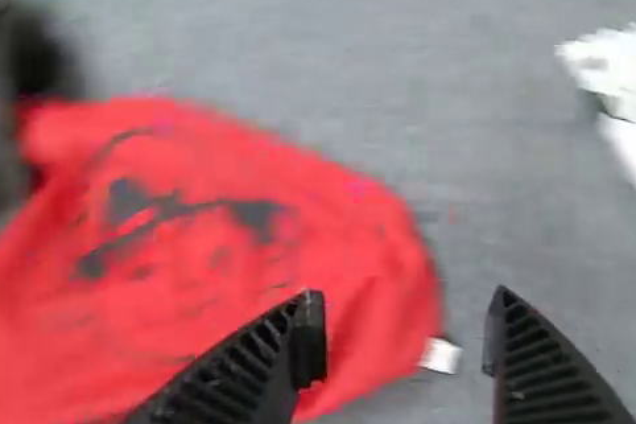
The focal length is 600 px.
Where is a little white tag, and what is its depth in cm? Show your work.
Location: (441, 353)
Endpoints: (436, 371), (446, 340)
Size in pixels = √((446 - 436)² + (371 - 340)²) = 33 px
True size ≈ 1.8 cm
Distance from the camera = focal length · true size / size in pixels = 600 · 1.8 / 33 = 32.7 cm
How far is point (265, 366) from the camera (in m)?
0.107
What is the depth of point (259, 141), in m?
0.365
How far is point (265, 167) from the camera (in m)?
0.357
